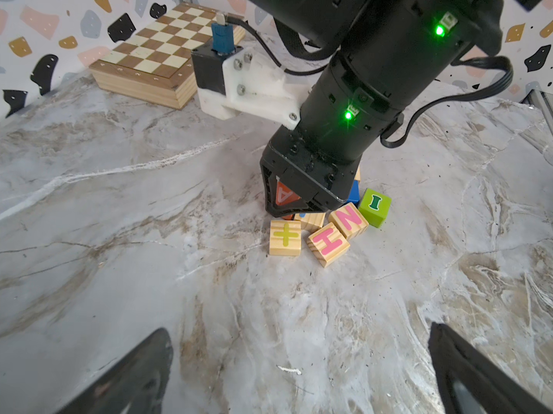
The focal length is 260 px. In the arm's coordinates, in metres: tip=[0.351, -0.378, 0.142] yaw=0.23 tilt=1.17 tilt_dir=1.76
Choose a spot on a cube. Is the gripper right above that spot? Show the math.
Cube: pixel (285, 240)
Where the gripper would land: (289, 382)
Gap right in the picture ≈ -0.007 m
Gap up in the picture ≈ 0.099 m
Picture right, in the arm's axes = (cos(yaw), sin(yaw)) = (cos(0.23), sin(0.23)) = (0.974, 0.228)
Picture up, in the arm's axes = (-sin(yaw), cos(yaw)) = (-0.228, 0.974)
Move = gap right * picture right + gap up * picture up = -0.007 * (0.974, 0.228) + 0.099 * (-0.228, 0.974) = (-0.029, 0.095) m
New position = tip + move = (0.351, -0.378) + (-0.029, 0.095) = (0.322, -0.283) m
Length of the move = sqrt((-0.029)^2 + 0.095^2) = 0.099 m
Lined up (within 0.02 m)? 0.099 >= 0.02, so no
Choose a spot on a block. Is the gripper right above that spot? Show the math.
Block: pixel (329, 244)
Where the gripper would land: (289, 382)
Gap right in the picture ≈ 0.034 m
Gap up in the picture ≈ 0.098 m
Picture right, in the arm's axes = (cos(yaw), sin(yaw)) = (cos(0.23), sin(0.23)) = (0.974, 0.228)
Picture up, in the arm's axes = (-sin(yaw), cos(yaw)) = (-0.228, 0.974)
Move = gap right * picture right + gap up * picture up = 0.034 * (0.974, 0.228) + 0.098 * (-0.228, 0.974) = (0.011, 0.103) m
New position = tip + move = (0.351, -0.378) + (0.011, 0.103) = (0.362, -0.275) m
Length of the move = sqrt(0.011^2 + 0.103^2) = 0.104 m
Lined up (within 0.02 m)? 0.104 >= 0.02, so no
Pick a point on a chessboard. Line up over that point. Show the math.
Chessboard: pixel (145, 70)
Where the gripper would land: (289, 382)
Gap right in the picture ≈ -0.199 m
Gap up in the picture ≈ 0.309 m
Picture right, in the arm's axes = (cos(yaw), sin(yaw)) = (cos(0.23), sin(0.23)) = (0.974, 0.228)
Picture up, in the arm's axes = (-sin(yaw), cos(yaw)) = (-0.228, 0.974)
Move = gap right * picture right + gap up * picture up = -0.199 * (0.974, 0.228) + 0.309 * (-0.228, 0.974) = (-0.264, 0.256) m
New position = tip + move = (0.351, -0.378) + (-0.264, 0.256) = (0.087, -0.122) m
Length of the move = sqrt((-0.264)^2 + 0.256^2) = 0.368 m
Lined up before the move (within 0.02 m)? 0.368 >= 0.02, so no
